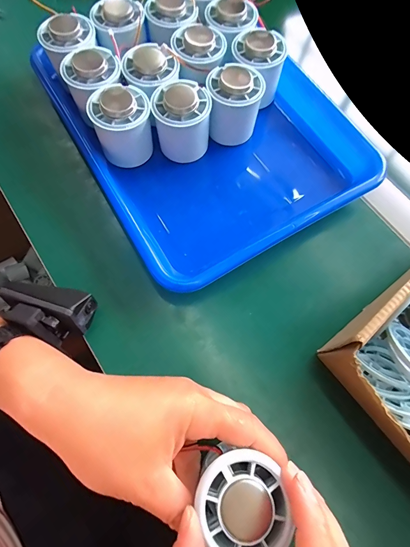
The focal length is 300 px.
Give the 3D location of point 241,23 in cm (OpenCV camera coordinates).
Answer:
(3.7, -25.6, 30.8)

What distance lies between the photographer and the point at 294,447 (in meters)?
0.233

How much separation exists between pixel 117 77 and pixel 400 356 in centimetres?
33.3

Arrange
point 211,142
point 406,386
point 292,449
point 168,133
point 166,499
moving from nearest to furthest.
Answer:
point 166,499, point 406,386, point 292,449, point 168,133, point 211,142

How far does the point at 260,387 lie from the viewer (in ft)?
0.808

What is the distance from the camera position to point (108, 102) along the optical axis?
0.261 metres

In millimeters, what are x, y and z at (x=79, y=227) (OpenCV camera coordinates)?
(-131, -48, 313)

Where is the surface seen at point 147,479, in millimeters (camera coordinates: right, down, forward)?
(-32, 115, 167)

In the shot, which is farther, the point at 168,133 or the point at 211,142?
the point at 211,142

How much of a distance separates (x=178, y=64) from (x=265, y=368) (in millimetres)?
293

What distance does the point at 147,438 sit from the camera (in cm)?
16.9

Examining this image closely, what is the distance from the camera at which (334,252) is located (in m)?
0.297

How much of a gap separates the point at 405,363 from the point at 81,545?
0.389 meters

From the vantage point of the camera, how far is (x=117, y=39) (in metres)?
0.295

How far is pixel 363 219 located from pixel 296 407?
19.3 centimetres

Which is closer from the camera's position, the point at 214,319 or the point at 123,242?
the point at 214,319

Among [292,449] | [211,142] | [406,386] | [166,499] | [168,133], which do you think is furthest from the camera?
[211,142]

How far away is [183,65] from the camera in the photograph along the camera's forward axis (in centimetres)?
29.1

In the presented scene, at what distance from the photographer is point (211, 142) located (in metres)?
0.318

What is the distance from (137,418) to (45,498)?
0.939 feet

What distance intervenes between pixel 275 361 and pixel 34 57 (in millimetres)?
401

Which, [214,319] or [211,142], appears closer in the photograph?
[214,319]

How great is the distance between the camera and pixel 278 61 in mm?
294
